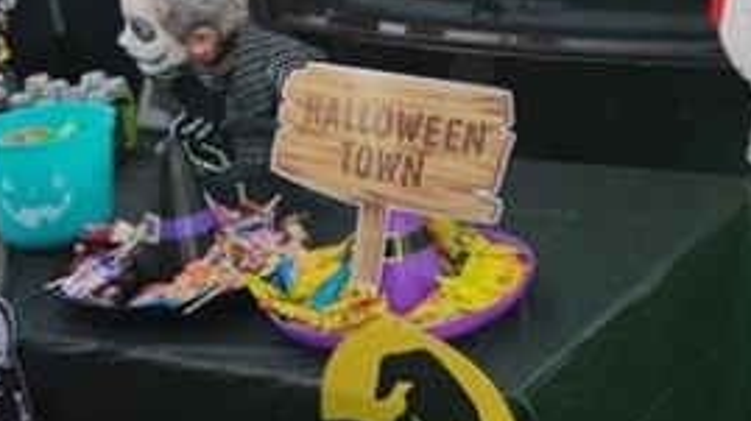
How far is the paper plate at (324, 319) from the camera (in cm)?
237.7
